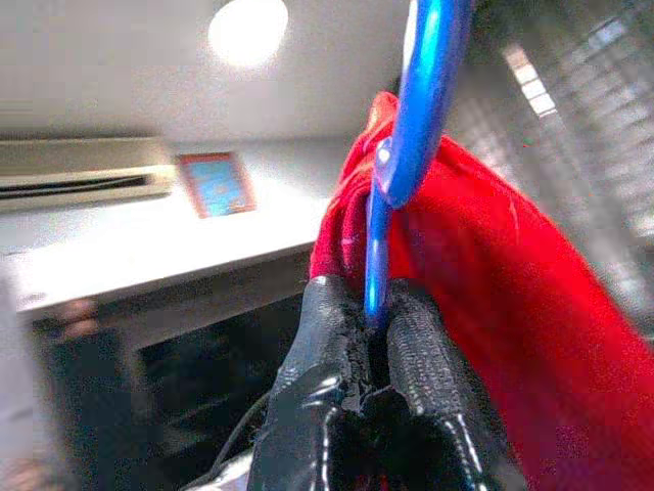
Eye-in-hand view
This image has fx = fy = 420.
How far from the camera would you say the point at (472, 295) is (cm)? 10.0
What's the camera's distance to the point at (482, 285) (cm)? 9.9
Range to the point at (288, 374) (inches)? 2.6
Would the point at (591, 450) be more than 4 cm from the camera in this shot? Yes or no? Yes.
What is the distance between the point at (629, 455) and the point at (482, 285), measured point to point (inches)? 1.8
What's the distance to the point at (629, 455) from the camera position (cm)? 8.6
